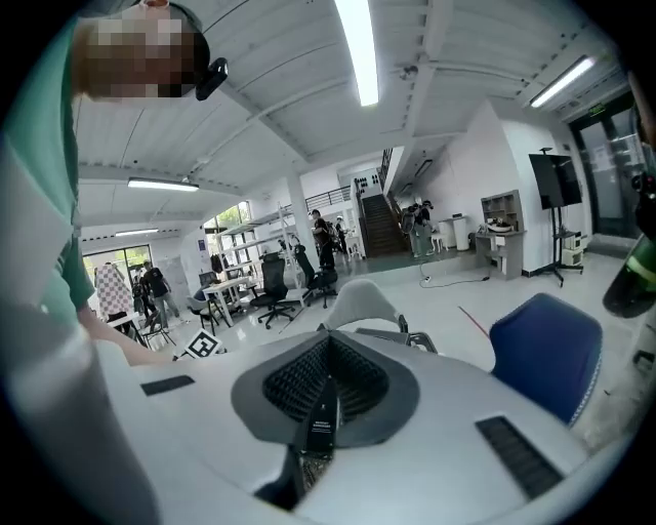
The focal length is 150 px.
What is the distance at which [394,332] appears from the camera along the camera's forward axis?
47.8 cm

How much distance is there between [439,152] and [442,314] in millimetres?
4070

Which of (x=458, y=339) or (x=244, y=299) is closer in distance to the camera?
(x=458, y=339)

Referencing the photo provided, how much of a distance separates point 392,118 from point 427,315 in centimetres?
306.5

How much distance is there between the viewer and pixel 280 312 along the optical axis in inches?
96.77

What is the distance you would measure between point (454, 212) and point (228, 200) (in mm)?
6093

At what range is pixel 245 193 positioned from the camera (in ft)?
11.404

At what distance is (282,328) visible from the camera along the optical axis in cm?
217.3

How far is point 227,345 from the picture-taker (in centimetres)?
189.8

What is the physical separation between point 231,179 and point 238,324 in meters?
3.098

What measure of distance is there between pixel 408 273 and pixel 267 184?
365.7cm

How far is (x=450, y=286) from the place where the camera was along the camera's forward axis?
214.3 cm

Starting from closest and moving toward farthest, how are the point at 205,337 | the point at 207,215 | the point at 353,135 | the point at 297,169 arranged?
the point at 205,337, the point at 353,135, the point at 297,169, the point at 207,215

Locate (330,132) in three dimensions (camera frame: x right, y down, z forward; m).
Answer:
(-0.015, -2.141, 2.250)

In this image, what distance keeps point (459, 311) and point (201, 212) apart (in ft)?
21.555

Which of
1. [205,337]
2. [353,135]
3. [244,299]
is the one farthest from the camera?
[244,299]

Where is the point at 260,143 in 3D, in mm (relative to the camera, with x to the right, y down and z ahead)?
(-1160, -1877, 2082)

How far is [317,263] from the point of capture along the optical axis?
3.284m

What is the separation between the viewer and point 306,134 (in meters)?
2.186

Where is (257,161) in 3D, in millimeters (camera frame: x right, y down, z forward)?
(-1452, -1887, 2608)

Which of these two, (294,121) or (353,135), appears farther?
(353,135)

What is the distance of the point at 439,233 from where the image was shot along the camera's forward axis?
3.562 m

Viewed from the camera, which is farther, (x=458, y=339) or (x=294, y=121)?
(x=294, y=121)
